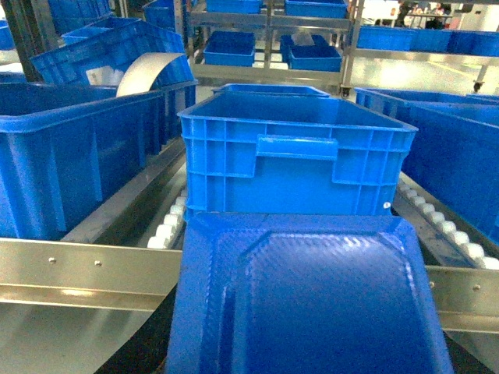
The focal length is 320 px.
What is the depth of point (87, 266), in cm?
38.6
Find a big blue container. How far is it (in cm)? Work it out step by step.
Position in the image: (266, 153)
Edge pixels: (186, 153), (405, 154)
Span in pixels = √((405 - 186)² + (154 - 153)²) = 219 px
Actual span ≈ 29.0 cm
Distance from the camera = focal length · actual span / span in pixels = 320 · 29.0 / 219 = 42.4 cm
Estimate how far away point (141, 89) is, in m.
0.701
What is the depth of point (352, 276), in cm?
7.3
